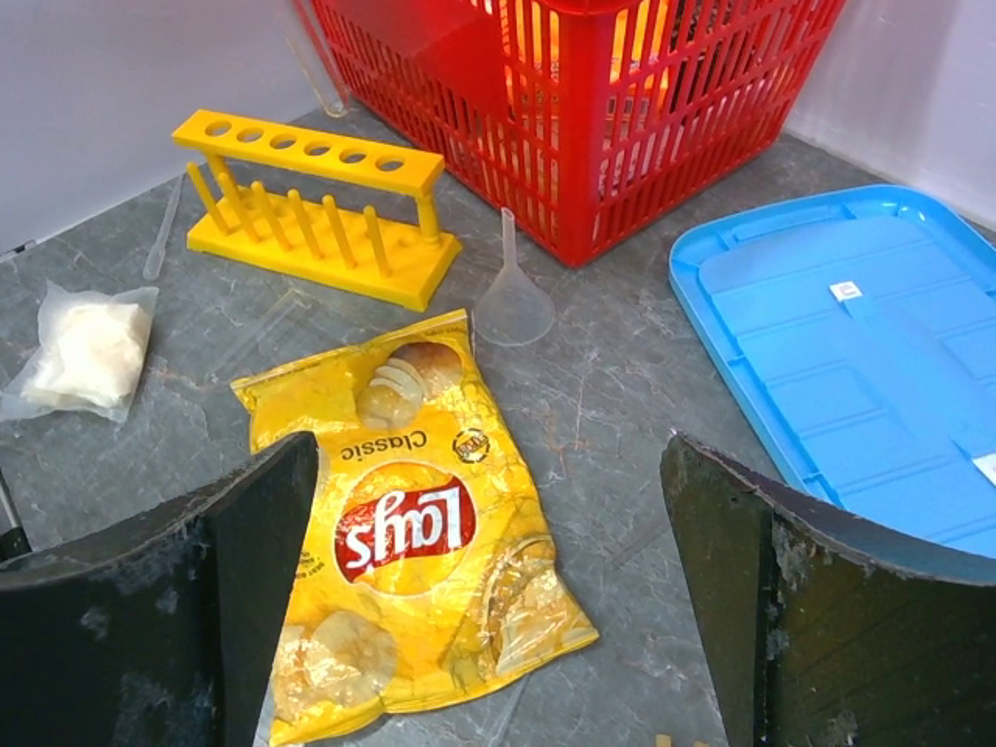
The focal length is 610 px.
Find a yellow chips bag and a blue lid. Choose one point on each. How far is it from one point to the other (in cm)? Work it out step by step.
Yellow chips bag: pixel (430, 598), depth ≈ 34.5 cm
Blue lid: pixel (842, 307), depth ≈ 44.7 cm
Gap across the image ≈ 34.3 cm
Depth gap = 44.7 - 34.5 = 10.2 cm
Straight-line distance = √(gap across the image² + depth gap²) = √(34.3² + 10.2²) = 35.8 cm
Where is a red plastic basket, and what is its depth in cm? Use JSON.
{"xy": [585, 115], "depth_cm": 35.8}
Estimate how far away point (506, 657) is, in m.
0.33
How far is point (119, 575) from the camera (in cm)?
7.2
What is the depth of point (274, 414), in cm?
39.7
